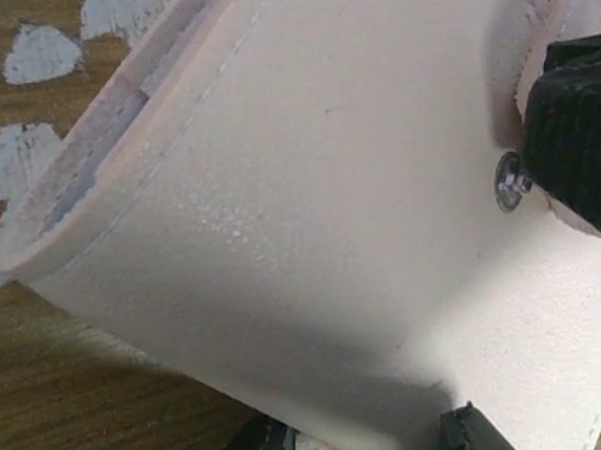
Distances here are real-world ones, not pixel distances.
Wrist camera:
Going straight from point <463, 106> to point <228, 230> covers 1.5in.
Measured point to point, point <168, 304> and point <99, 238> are 0.4in apart.
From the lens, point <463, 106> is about 3.4in away.
